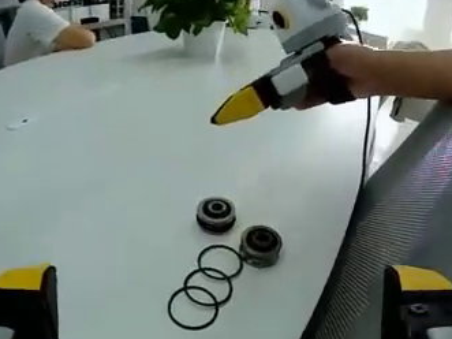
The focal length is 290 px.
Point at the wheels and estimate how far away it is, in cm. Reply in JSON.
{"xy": [217, 215], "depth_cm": 29.8}
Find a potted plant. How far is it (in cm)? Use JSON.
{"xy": [194, 10], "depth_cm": 86.3}
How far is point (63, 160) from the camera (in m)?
0.38
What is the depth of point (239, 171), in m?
0.40
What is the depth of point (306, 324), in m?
0.21
